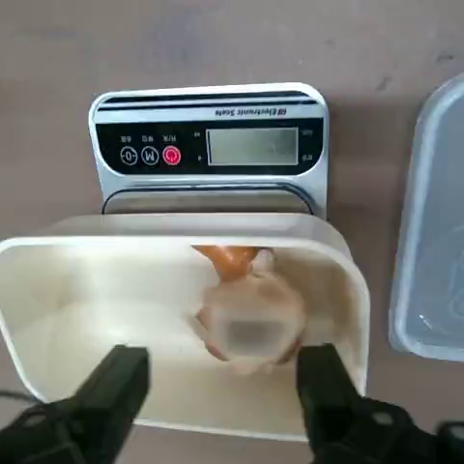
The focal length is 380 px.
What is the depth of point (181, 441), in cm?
36.3
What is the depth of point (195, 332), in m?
0.26
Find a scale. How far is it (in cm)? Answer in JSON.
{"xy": [228, 149], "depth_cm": 22.4}
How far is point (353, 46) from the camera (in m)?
0.21
